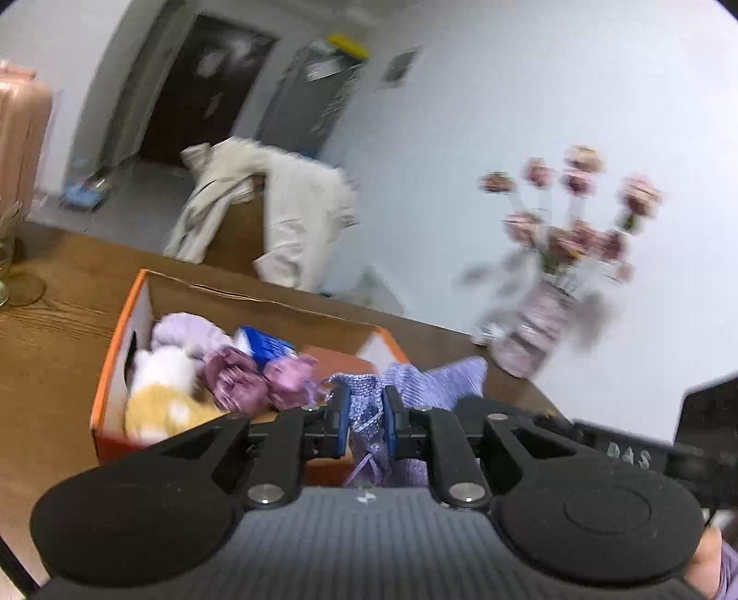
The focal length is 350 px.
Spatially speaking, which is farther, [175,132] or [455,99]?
[175,132]

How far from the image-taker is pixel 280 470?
0.07 meters

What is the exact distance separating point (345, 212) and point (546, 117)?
0.78 metres

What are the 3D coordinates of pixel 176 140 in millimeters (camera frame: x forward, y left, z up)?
(3560, 2445, 2152)

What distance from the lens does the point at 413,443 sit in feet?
0.32

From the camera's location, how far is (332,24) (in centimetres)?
299.1

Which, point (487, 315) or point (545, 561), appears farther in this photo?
point (487, 315)

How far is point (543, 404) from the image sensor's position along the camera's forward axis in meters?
0.73

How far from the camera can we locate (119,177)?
275.0cm

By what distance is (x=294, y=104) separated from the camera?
248.8 cm

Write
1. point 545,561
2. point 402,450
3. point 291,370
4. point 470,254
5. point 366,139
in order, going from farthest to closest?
1. point 366,139
2. point 470,254
3. point 291,370
4. point 402,450
5. point 545,561

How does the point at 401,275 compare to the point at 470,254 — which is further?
the point at 401,275

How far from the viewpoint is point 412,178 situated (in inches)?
60.54

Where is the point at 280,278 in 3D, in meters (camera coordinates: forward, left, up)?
(1.088, 0.279, 0.097)

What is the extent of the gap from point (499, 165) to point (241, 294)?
1.00m

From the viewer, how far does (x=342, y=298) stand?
1.82 metres

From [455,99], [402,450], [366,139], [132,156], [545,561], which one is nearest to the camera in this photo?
[545,561]

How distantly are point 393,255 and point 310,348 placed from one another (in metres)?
1.14

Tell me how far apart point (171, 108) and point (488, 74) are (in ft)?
13.01

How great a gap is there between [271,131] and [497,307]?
8.079 feet

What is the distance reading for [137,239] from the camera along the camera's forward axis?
1.96 metres

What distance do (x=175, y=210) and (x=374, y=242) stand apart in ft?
6.99

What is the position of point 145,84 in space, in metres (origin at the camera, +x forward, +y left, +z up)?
(2.607, 2.454, 2.467)
